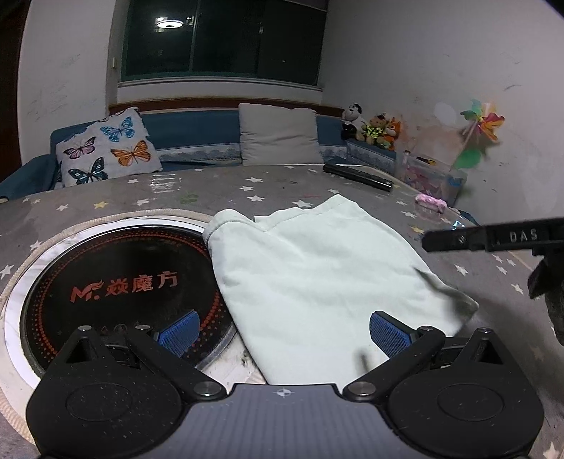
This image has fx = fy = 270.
The surface at [405, 144] is further than the round black cooktop located at [115, 283] by how much? 159 cm
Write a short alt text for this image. A robot gripper reaches toward a rumpled white cloth on a grey table printed with stars.
What's the range from the camera to the star-printed table located at [247, 190]? 44 cm
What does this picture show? A crumpled white cloth lies on a star-patterned grey tabletop beside a round black disc with red lettering, with your black gripper in the foreground and a blue sofa behind.
The surface at [477, 354] or the surface at [474, 319]: which one is nearer the camera? the surface at [477, 354]
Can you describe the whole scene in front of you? Your black gripper, with blue pads on its fingers, is at a grey star-printed table where a white cloth lies loosely bunched next to a round black disc with a pale rim. Further back on the table are a dark, flat, elongated object, a small pink item and a clear container near a colourful pinwheel. Behind the table is a blue sofa with a butterfly-print cushion and a few small plush toys, below a dark window.
